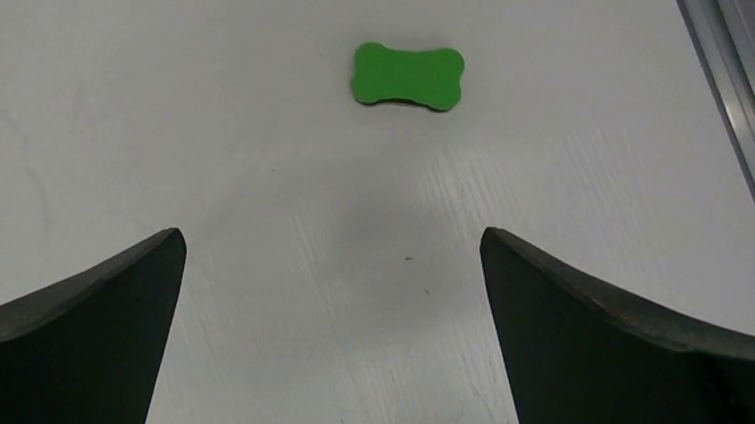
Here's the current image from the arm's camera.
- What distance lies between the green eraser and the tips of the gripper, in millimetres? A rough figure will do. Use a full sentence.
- Measured from the fingertips, the green eraser is 213 millimetres away.
